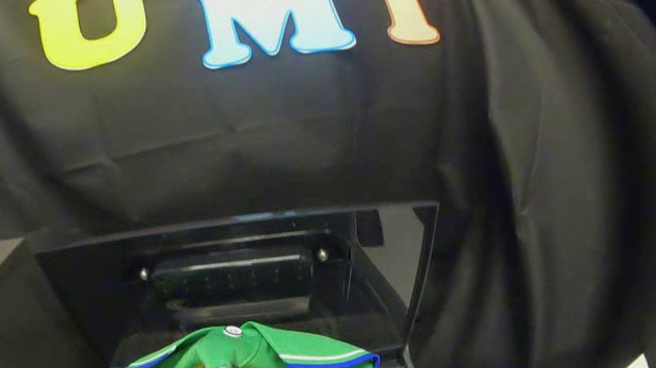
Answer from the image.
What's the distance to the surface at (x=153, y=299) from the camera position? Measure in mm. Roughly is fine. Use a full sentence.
From the lens, the surface at (x=153, y=299) is about 255 mm away.
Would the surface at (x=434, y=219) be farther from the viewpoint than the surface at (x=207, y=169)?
nope
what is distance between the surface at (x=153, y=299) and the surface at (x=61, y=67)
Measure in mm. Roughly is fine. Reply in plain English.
Straight-line distance, the surface at (x=153, y=299) to the surface at (x=61, y=67): 740 mm.
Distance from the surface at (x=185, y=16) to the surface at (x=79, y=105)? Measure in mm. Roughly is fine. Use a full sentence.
Measured in 3D, the distance from the surface at (x=79, y=105) to the surface at (x=185, y=16) is 357 mm.
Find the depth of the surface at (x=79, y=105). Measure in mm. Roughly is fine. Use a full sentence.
The range from the camera to the surface at (x=79, y=105) is 640 mm.
